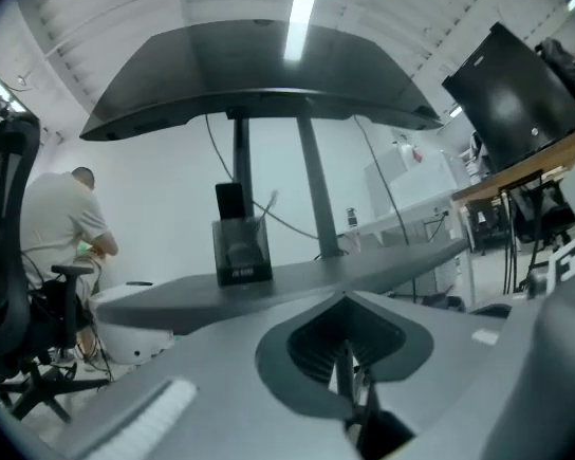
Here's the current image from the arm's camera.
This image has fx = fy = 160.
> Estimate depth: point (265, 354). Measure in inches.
roughly 2.0in
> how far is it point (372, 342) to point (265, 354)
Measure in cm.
roughly 5.6cm
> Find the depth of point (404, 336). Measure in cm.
roughly 4.9cm
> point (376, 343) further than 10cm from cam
no
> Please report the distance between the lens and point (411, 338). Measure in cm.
roughly 4.5cm
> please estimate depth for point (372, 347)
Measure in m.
roughly 0.069m
